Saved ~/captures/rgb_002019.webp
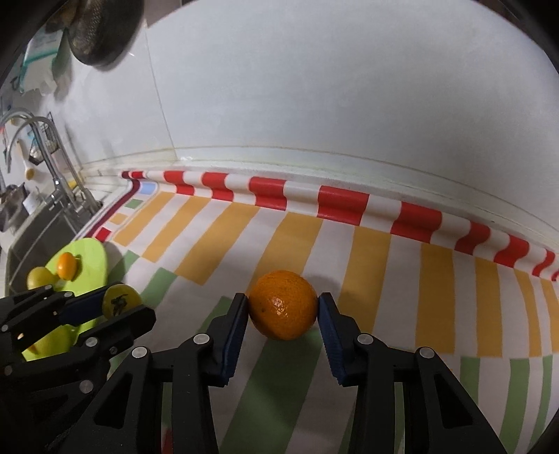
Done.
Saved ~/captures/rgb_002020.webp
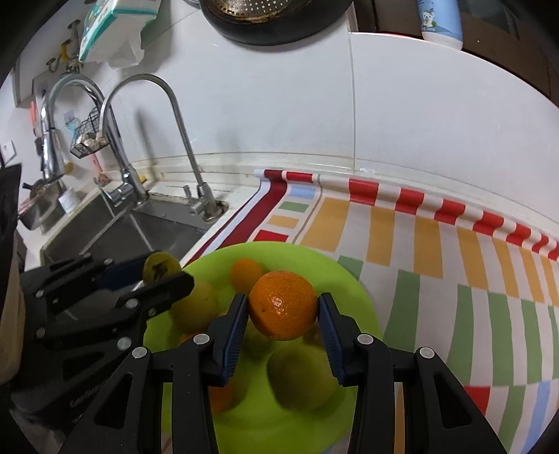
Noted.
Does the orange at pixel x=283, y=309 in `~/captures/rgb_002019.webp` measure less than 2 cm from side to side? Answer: No.
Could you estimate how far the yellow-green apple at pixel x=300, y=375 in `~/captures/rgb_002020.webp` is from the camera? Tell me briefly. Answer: 10.9 cm or so.
